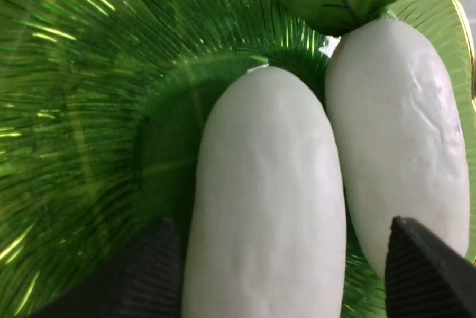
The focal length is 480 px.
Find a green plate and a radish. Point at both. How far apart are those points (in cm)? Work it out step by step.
Green plate: pixel (101, 29), depth ≈ 17.0 cm
Radish: pixel (266, 247), depth ≈ 15.3 cm
Gap across the image ≈ 9.4 cm
Depth gap = 17.0 − 15.3 = 1.7 cm
Distance = √(gap across the image² + depth gap²) = √(9.4² + 1.7²) = 9.6 cm
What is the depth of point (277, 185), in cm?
15.9
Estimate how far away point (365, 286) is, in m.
0.238
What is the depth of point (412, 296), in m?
0.099
